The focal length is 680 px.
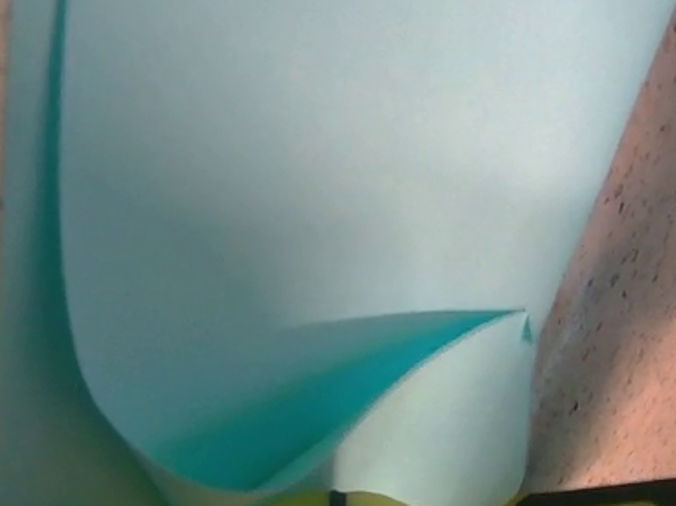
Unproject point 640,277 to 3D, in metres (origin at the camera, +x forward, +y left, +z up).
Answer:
(0.169, -0.075, -0.006)

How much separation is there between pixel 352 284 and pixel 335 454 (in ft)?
0.080

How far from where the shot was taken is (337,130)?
7.0cm

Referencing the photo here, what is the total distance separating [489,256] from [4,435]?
73 millimetres

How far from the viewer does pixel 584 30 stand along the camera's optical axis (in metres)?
0.102

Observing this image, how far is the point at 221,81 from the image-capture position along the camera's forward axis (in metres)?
0.058

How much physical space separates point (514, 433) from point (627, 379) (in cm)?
7.7

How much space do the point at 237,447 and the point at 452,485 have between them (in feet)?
0.195

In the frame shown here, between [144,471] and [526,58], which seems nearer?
[144,471]

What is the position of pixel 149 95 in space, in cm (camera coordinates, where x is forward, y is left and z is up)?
(5.3, 1.5, 1.2)

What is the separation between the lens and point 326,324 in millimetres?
80

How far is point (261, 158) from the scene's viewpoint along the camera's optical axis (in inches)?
2.52

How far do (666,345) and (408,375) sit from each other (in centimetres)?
15.1

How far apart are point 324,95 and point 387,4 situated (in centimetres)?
1.2

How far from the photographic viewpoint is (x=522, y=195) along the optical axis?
0.106 metres

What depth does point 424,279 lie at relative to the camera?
93 mm

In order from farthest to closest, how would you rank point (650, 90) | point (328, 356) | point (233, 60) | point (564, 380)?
point (564, 380) → point (650, 90) → point (328, 356) → point (233, 60)

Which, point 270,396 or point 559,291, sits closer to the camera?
point 270,396

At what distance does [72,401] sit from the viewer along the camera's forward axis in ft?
0.188

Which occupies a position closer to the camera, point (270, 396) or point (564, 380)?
point (270, 396)

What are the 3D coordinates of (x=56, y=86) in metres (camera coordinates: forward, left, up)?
(0.048, 0.020, 0.012)

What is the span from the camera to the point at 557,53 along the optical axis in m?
0.099

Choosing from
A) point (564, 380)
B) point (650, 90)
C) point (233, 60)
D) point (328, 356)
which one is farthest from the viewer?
point (564, 380)
